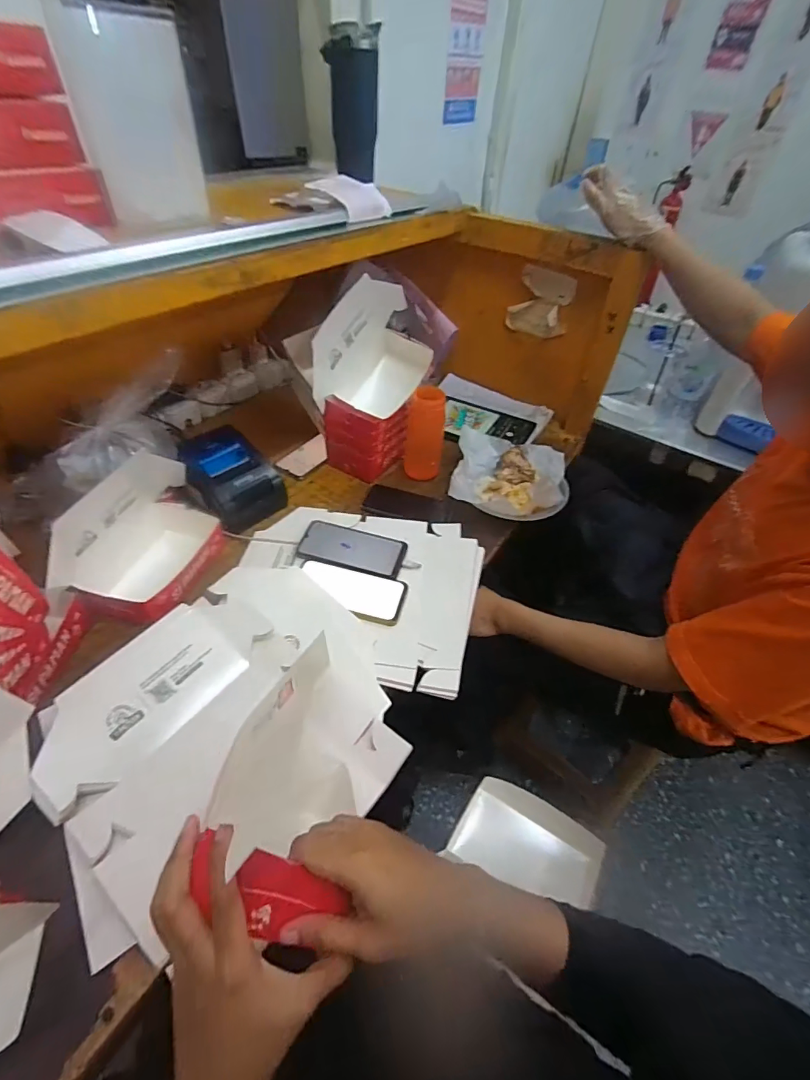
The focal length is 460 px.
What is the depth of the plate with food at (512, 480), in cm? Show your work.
Edges: (452, 472), (568, 499)
Real size across the view ~ 22.8 cm
Apparent size = sqrt((568 - 452)**2 + (499 - 472)**2) = 119 px
Distance from the camera = focal length * real size / apparent size = 460 * 22.8 / 119 = 88.1 cm
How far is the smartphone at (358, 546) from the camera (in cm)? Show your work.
Edges: (301, 538), (404, 560)
Real size across the view ~ 17.3 cm
Apparent size = sqrt((404 - 301)**2 + (560 - 538)**2) = 105 px
Distance from the camera = focal length * real size / apparent size = 460 * 17.3 / 105 = 75.8 cm
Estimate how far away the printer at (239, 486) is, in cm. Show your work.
Edges: (196, 435), (264, 520)
Real size across the view ~ 19.7 cm
Apparent size = sqrt((264 - 196)**2 + (520 - 435)**2) = 109 px
Distance from the camera = focal length * real size / apparent size = 460 * 19.7 / 109 = 83.1 cm
